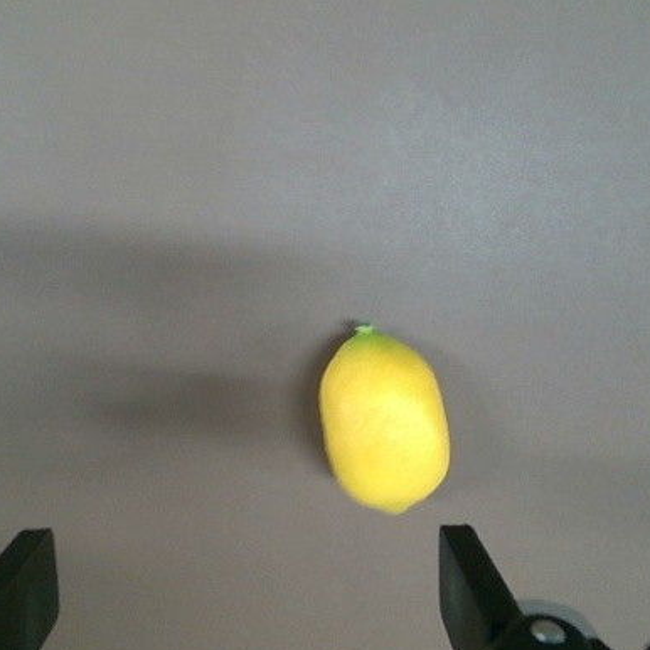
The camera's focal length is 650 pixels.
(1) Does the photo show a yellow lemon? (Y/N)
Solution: Y.
